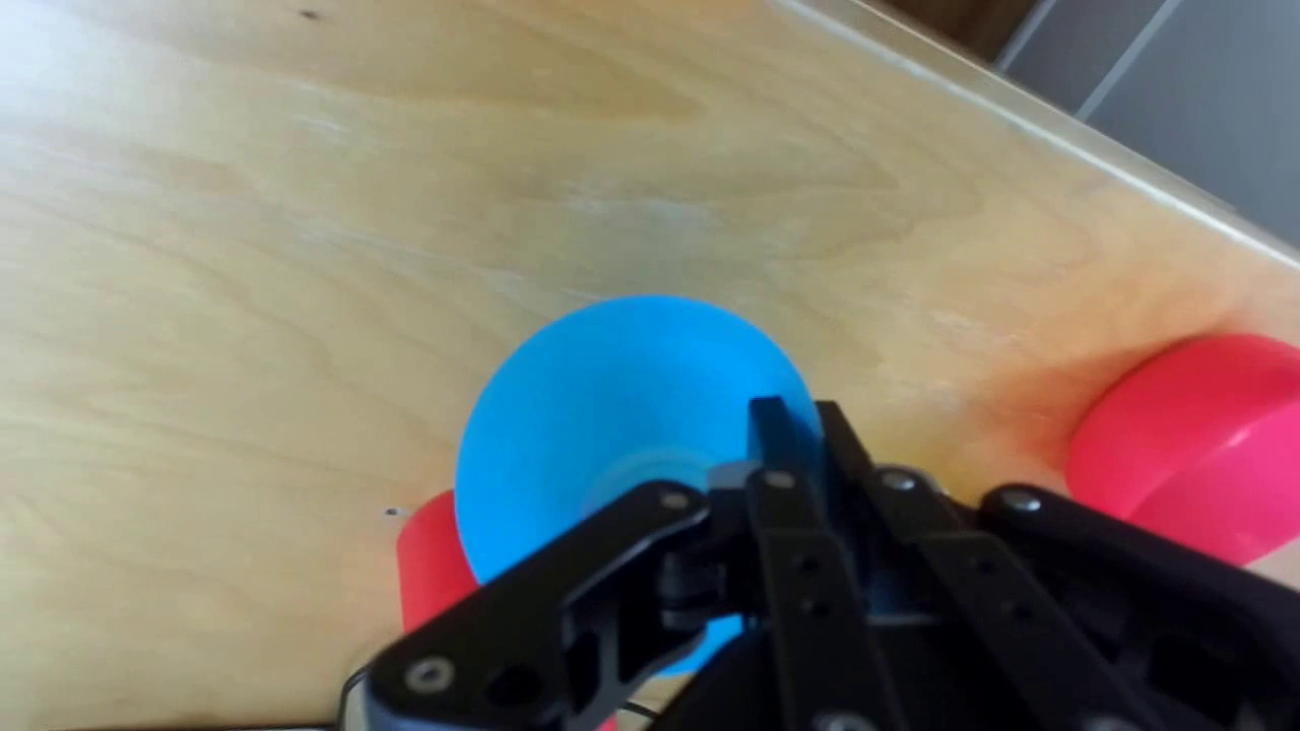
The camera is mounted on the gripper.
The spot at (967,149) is 0 in above the table.
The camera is 7 in above the table.
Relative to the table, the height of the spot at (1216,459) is 2 in.
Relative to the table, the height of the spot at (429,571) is 1 in.
